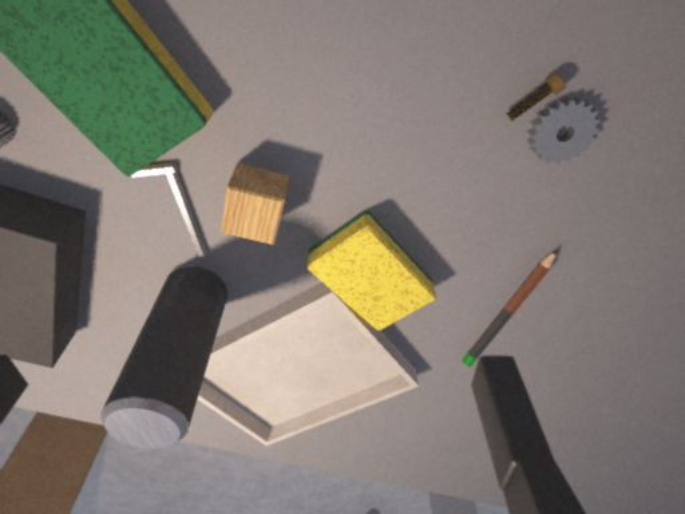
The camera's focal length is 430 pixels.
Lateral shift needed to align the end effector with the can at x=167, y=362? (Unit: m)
left: 0.091 meters
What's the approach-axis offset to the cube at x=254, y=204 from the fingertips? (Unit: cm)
17.8 centimeters
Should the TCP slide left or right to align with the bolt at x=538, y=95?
right
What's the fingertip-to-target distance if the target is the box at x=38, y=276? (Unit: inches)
11.2 inches
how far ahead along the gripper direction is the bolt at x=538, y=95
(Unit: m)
0.209 meters
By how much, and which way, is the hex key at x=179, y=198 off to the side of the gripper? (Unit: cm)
left: 9.6 centimeters
